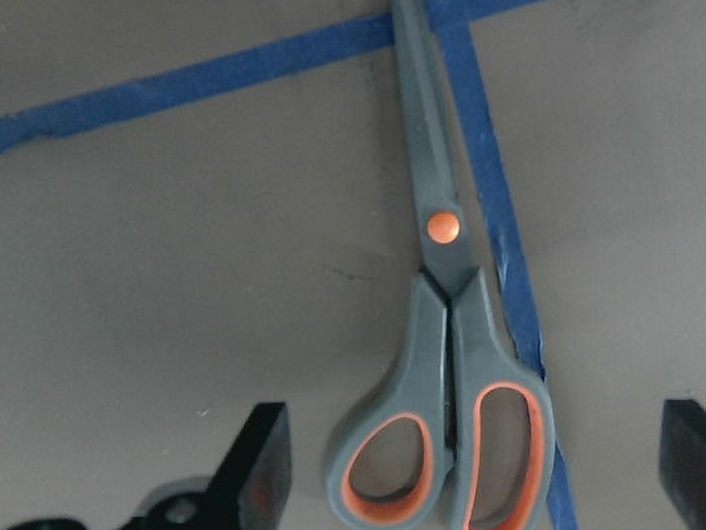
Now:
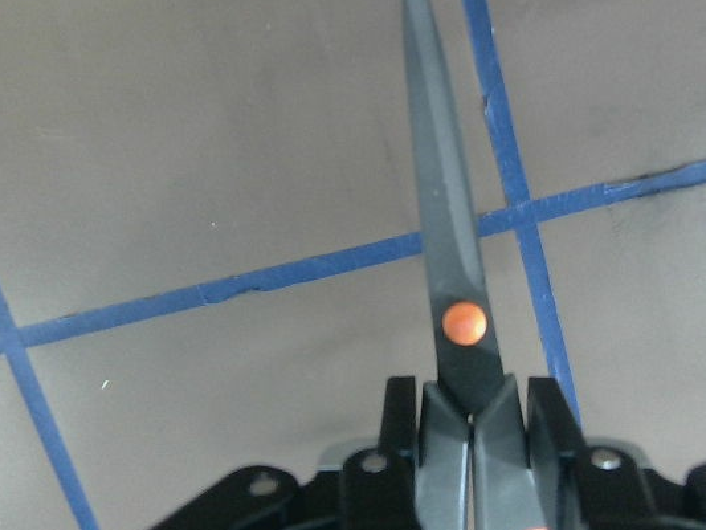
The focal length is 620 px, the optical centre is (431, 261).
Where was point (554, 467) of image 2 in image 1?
on the gripper
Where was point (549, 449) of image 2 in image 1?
on the gripper
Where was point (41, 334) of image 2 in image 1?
out of view
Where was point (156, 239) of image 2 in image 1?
out of view
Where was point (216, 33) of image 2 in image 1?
out of view
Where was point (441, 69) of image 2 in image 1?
out of view
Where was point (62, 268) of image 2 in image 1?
out of view
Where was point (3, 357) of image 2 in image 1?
out of view
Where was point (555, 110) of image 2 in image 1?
out of view
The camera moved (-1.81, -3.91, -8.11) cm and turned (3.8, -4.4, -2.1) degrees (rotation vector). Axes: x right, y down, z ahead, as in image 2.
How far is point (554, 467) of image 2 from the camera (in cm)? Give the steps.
Match in image 1: it moves with the camera, so can't triangulate
Depth by eye ≈ 12.0 cm
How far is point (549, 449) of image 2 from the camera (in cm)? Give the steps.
Match in image 1: it moves with the camera, so can't triangulate
Depth by eye ≈ 12.7 cm
